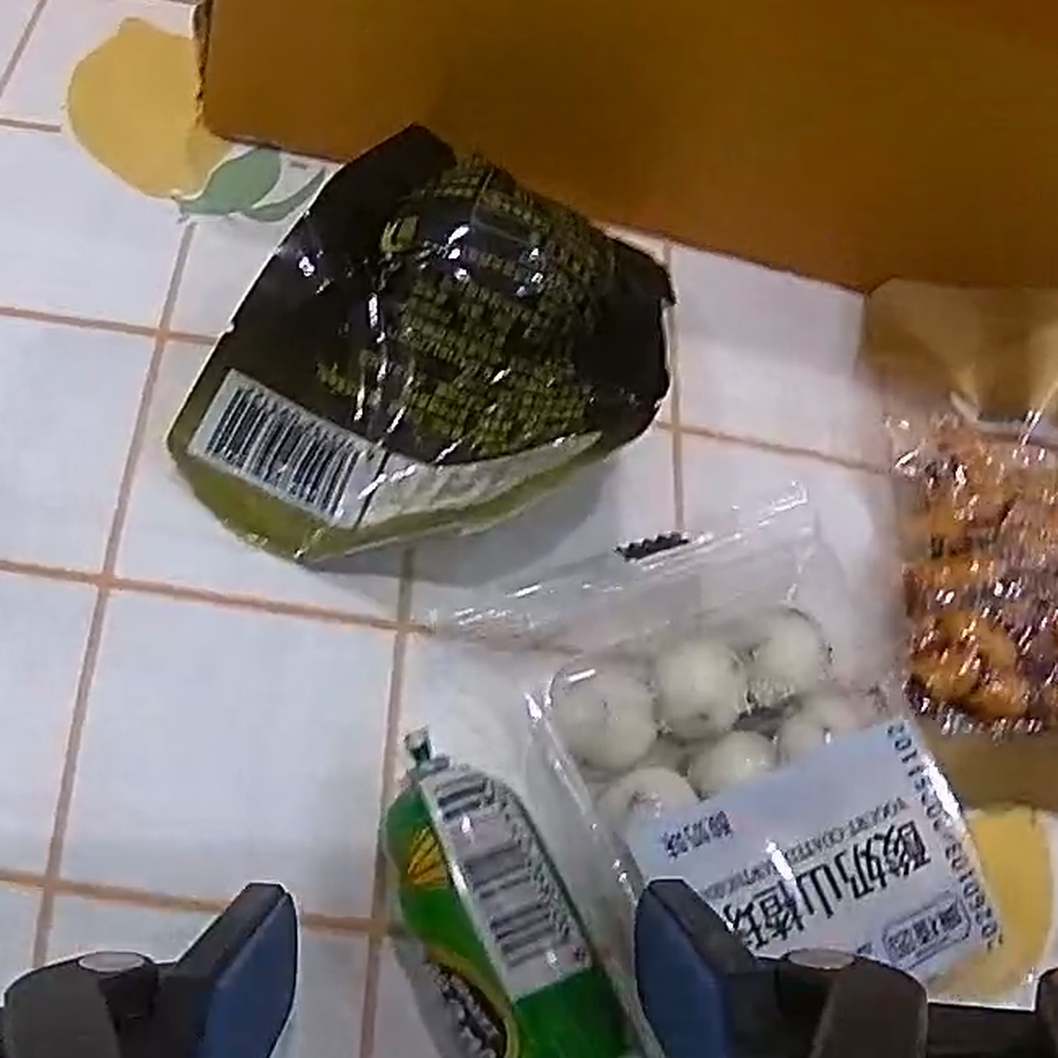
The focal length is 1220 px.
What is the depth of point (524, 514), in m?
0.20
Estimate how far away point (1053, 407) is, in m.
0.22
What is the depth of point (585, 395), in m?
0.19
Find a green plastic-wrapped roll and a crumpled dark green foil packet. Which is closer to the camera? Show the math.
Green plastic-wrapped roll: pixel (543, 1034), depth: about 14.3 cm
Crumpled dark green foil packet: pixel (429, 351), depth: about 18.6 cm
Compare the depths: 14.3 < 18.6
Closer: green plastic-wrapped roll
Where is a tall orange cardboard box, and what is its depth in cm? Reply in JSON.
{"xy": [787, 26], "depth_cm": 18.7}
